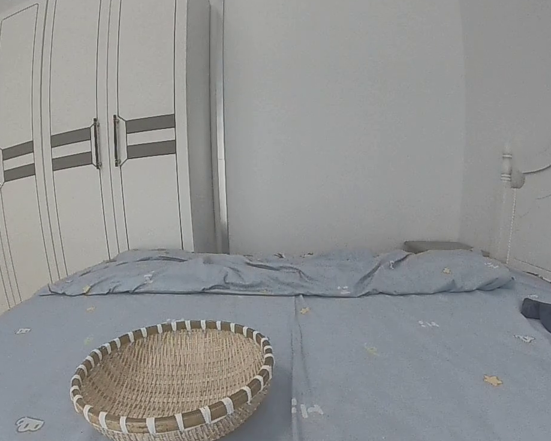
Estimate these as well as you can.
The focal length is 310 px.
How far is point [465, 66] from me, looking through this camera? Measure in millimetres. 1804 millimetres
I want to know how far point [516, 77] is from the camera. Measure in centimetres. 129 centimetres
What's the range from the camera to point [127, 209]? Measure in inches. 56 inches
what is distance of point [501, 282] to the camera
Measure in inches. 35 inches
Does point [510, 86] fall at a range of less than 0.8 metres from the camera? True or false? false
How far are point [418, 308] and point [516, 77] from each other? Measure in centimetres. 138 centimetres
